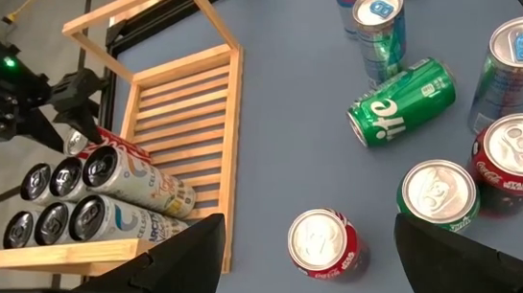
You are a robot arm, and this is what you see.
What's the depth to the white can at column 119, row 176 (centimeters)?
36.2
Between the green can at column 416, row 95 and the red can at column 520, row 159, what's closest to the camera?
red can
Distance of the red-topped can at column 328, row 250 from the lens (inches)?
10.7
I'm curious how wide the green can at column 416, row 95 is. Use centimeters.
6.7
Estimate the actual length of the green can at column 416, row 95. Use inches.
4.8
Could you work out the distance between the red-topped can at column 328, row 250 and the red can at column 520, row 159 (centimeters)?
17.0
